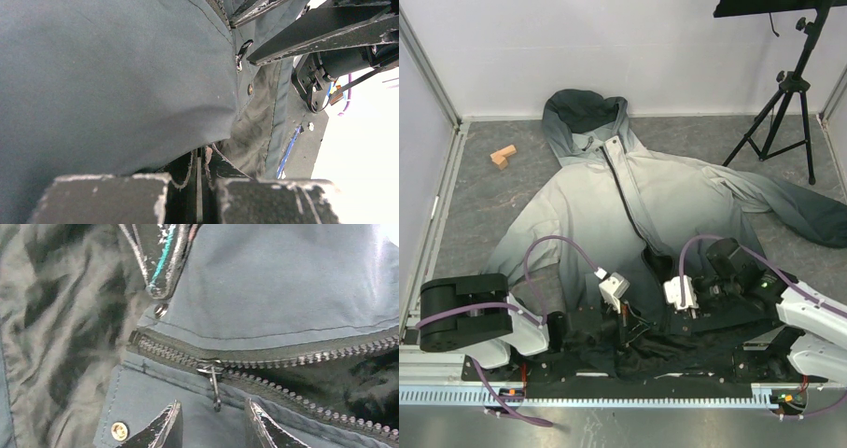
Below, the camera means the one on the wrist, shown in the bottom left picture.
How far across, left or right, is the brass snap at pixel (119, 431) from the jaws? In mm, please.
I'd say 53 millimeters left.
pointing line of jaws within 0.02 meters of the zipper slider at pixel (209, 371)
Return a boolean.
true
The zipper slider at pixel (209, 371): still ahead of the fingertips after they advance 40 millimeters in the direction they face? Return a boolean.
false
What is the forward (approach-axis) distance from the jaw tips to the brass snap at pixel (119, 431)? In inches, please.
The brass snap at pixel (119, 431) is 0.3 inches ahead.
